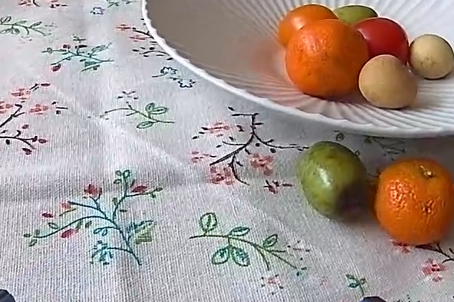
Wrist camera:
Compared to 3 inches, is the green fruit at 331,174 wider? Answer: No.
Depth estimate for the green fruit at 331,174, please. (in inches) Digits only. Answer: 7.9
